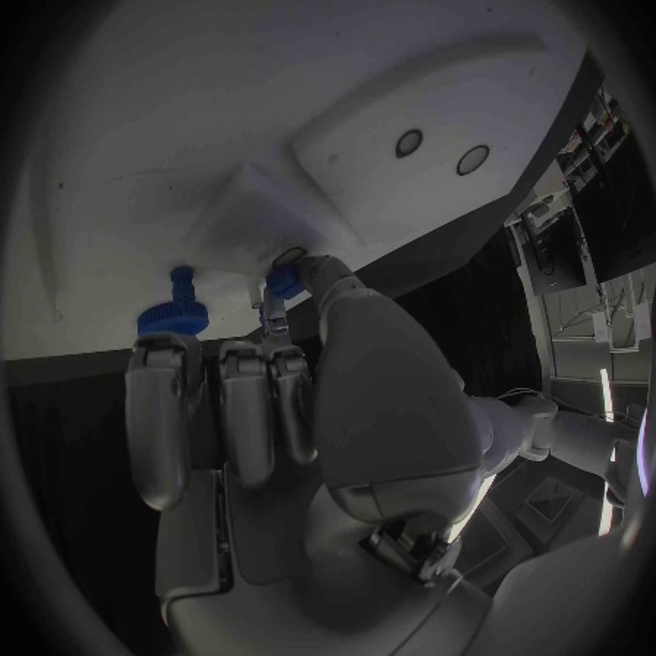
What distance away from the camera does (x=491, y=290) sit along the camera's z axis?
3.385 feet

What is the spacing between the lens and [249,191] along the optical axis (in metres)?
0.064

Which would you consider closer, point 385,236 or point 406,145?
point 406,145

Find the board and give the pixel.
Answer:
(199, 119)

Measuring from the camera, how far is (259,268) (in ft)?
0.387

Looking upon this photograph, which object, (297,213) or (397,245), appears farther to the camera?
(397,245)

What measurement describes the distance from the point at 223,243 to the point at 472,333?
55.88 inches

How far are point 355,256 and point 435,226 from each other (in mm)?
87

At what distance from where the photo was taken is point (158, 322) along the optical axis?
11.0 centimetres

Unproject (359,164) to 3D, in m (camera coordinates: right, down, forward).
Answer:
(0.013, -0.053, 0.069)

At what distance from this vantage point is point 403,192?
0.095 metres

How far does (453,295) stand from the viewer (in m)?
1.149

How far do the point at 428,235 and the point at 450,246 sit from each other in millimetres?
107

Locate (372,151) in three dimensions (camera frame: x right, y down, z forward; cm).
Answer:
(1.8, -5.5, 6.4)

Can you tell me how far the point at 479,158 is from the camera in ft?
0.247

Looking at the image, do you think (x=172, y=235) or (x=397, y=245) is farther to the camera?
(x=397, y=245)

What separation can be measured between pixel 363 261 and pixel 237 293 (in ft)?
0.405

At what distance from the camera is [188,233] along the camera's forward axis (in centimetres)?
7.4
